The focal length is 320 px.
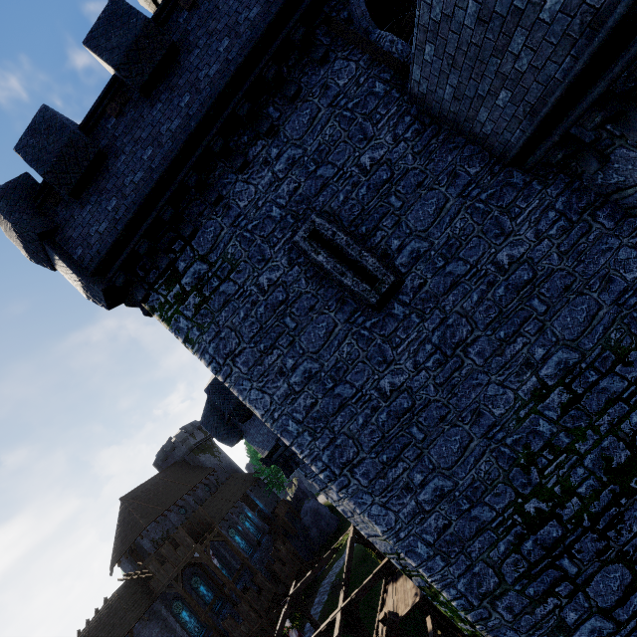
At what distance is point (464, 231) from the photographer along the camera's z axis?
21.6ft

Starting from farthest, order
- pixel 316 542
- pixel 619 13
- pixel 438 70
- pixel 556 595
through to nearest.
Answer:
pixel 316 542, pixel 556 595, pixel 438 70, pixel 619 13

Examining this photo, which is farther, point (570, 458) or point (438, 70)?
point (570, 458)

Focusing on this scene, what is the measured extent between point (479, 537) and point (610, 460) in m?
2.87

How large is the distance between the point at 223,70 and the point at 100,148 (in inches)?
137

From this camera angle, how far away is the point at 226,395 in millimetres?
11047

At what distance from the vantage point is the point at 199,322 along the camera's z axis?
25.3 ft

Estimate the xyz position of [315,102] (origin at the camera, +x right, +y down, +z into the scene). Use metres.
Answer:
(-0.08, -4.95, 7.29)

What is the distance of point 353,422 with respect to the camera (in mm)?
6914

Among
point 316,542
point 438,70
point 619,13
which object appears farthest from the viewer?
point 316,542

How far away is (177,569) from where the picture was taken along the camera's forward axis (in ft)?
91.7

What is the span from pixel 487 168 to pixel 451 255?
1894mm

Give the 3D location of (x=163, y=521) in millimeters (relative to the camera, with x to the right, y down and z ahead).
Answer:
(-18876, 24702, 38844)

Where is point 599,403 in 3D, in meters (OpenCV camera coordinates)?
(5.32, 1.61, 6.02)

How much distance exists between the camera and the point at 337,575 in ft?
104

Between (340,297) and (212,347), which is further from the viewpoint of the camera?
(212,347)

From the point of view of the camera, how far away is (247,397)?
24.6 ft

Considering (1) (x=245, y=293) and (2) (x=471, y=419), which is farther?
(1) (x=245, y=293)

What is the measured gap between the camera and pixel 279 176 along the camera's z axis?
741 cm

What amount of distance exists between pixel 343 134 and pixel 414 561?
937 centimetres

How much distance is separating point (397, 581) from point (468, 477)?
48.2ft

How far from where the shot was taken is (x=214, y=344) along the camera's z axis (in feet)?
25.0

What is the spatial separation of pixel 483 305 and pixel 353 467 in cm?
436
